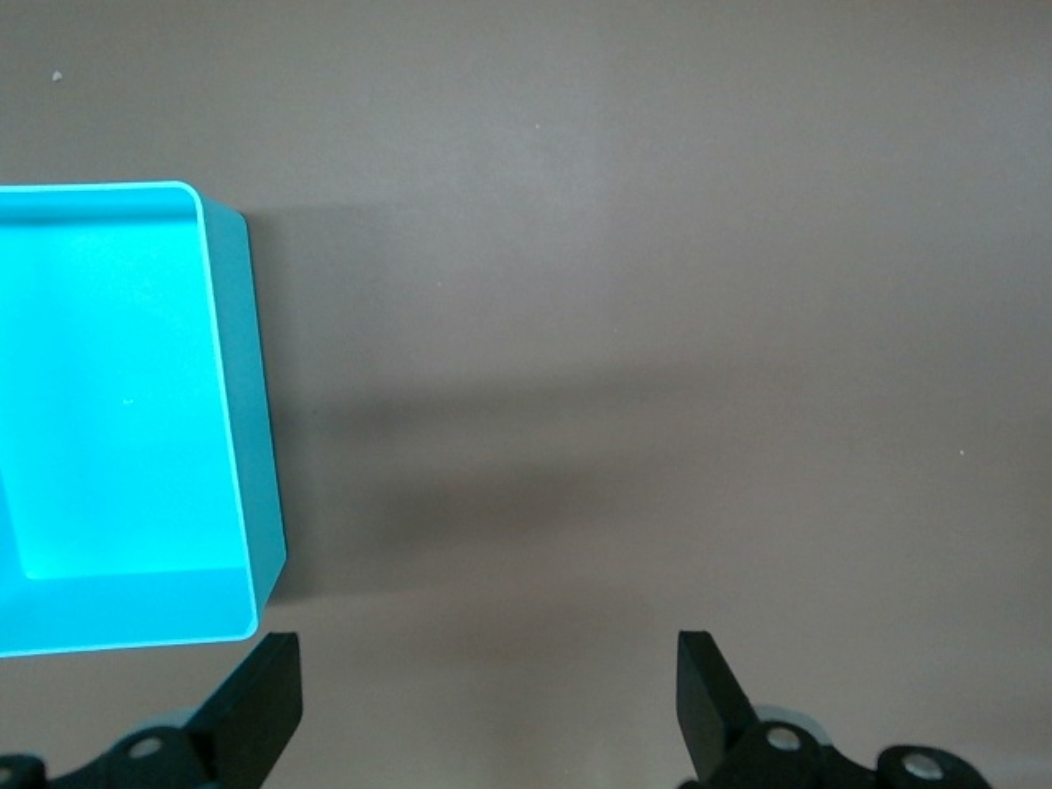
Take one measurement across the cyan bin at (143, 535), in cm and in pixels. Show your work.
True span: about 32.4 cm
Edge pixels: (143, 183), (143, 645)
Span in the image = 645 - 183 = 462 px
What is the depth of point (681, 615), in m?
0.597
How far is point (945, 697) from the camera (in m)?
0.638
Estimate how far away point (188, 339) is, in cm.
51.5
